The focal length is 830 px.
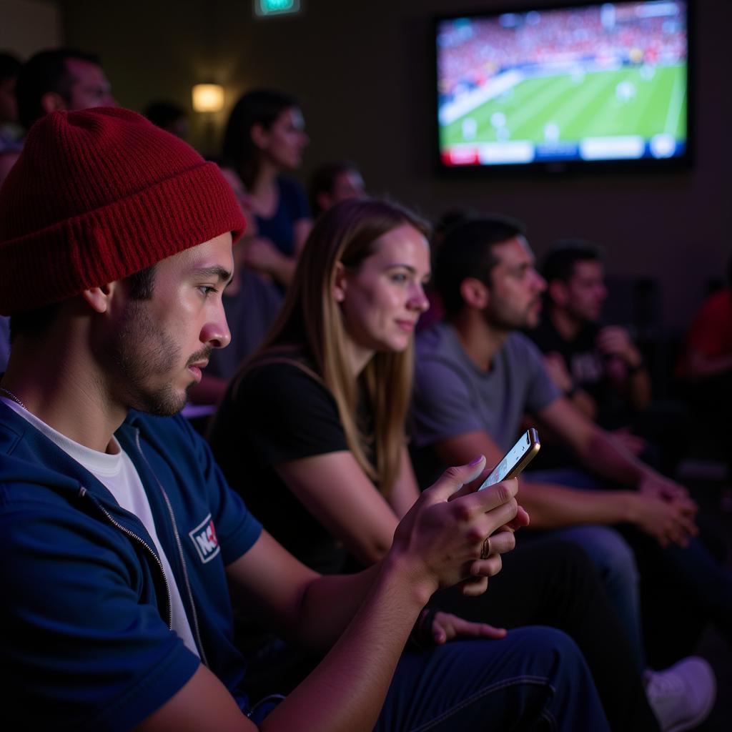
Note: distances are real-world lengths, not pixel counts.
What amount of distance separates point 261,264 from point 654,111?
10.1 feet

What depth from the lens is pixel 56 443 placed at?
3.09 ft

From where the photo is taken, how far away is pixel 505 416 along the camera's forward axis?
241cm

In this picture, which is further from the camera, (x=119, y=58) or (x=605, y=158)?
(x=119, y=58)

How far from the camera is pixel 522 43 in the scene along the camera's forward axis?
531cm

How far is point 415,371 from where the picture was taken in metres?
2.18

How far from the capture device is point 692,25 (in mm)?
4879

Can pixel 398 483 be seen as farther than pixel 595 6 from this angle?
No

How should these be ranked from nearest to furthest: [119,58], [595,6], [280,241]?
[280,241] → [595,6] → [119,58]

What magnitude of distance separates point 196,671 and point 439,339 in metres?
1.58

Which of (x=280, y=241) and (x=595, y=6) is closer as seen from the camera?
(x=280, y=241)

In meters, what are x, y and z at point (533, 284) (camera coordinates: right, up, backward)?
(0.51, 0.25, -2.51)

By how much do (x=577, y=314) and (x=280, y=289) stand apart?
125 centimetres

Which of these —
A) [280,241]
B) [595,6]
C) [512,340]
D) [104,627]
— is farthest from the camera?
[595,6]

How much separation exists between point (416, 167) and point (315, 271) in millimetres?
4298

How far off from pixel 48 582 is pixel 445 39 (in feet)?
17.5

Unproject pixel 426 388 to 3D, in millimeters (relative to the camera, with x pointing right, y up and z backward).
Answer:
(157, -58, -2152)

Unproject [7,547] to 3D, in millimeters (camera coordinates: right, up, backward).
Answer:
(-333, -168, -770)

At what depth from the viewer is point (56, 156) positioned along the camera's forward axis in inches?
36.3

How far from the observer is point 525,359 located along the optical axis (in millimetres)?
2529

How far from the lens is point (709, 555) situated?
2.25 m

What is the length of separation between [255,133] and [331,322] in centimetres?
218

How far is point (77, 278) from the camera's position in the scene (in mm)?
916
